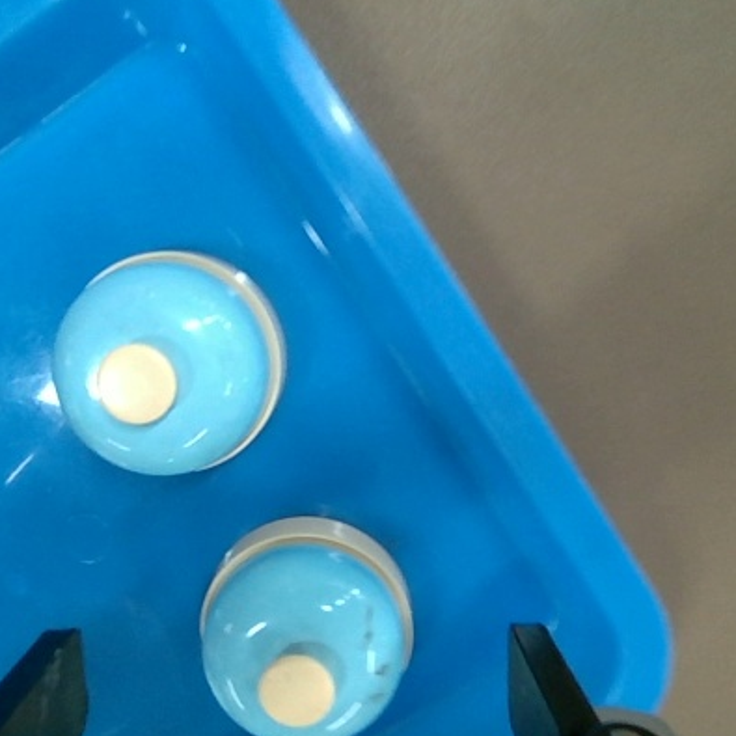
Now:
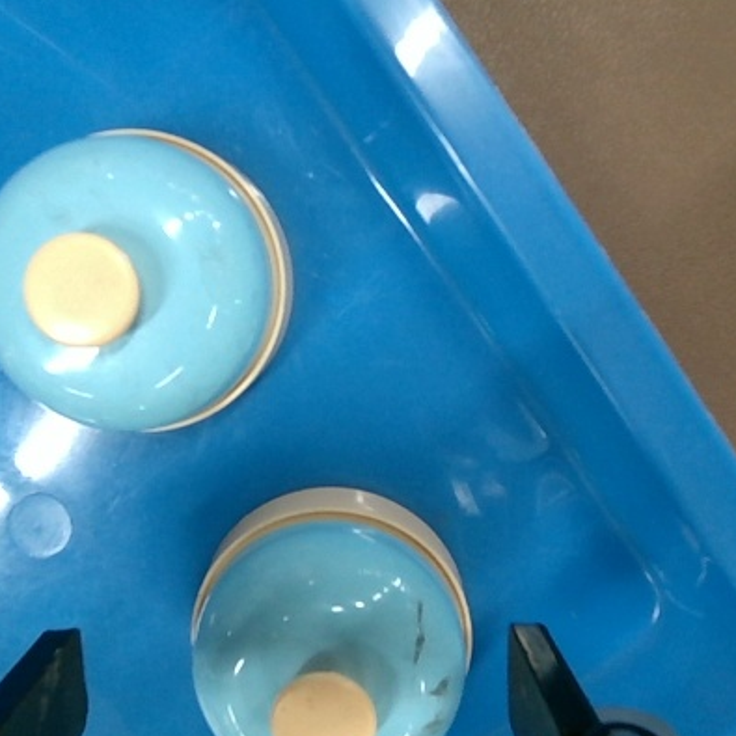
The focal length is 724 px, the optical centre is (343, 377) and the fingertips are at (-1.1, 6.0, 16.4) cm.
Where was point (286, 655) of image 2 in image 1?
[271, 642]
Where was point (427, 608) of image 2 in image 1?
[375, 611]
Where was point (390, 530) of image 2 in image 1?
[351, 551]
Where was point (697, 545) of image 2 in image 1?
[574, 572]
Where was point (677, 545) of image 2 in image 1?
[562, 571]
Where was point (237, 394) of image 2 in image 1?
[242, 446]
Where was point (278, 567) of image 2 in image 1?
[268, 578]
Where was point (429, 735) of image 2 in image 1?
[374, 704]
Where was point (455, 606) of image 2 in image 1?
[398, 610]
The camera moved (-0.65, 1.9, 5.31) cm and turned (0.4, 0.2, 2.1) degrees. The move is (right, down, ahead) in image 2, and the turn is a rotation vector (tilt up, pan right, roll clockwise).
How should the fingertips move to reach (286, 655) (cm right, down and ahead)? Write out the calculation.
Same point in image 1: (271, 642)
Lens distortion: small
Without the rotation = (271, 642) rotated by (-0.4, -0.2, -2.1) degrees = (278, 650)
Disparity in x = 278 − 286 = -8 px, too small to triangulate
Depth by eye ≈ 13.9 cm
Right of the camera = (x − centre x) × depth / focal length = (286 − 343) × 13.9 / 724 = -1.1 cm
Down from the camera = (y − centre y) × depth / focal length = (655 − 377) × 13.9 / 724 = 5.3 cm
Offset = (right, down, depth) − fingertips = (-1.1, 5.3, 13.9) − (-1.1, 6.0, 16.4) = (0.0, -0.7, -2.5) cm
Between the fingers? yes
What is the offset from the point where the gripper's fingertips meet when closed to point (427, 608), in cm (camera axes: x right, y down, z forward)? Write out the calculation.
Same point in image 1: (375, 611)
Lens distortion: small
Without the rotation = (375, 611) rotated by (-0.4, -0.2, -2.1) degrees = (381, 615)
Disparity in x = 381 − 427 = -46 px
Pixels from centre = 381 − 343 = 38 px
Depth = (focal length × move right − pixels from centre × move ahead) / disparity = (724 × (-0.65) − 38 × 5.31) / (-46) = (-470.6 − 201.78) / (-46) = -672.38 / (-46) = 14.6 cm
Right of the camera = (x − centre x) × depth / focal length = (427 − 343) × 14.6 / 724 = 1.7 cm
Down from the camera = (y − centre y) × depth / focal length = (608 − 377) × 14.6 / 724 = 4.7 cm
Offset = (right, down, depth) − fingertips = (1.7, 4.7, 14.6) − (-1.1, 6.0, 16.4) = (2.8, -1.3, -1.8) cm
Between the fingers? maybe
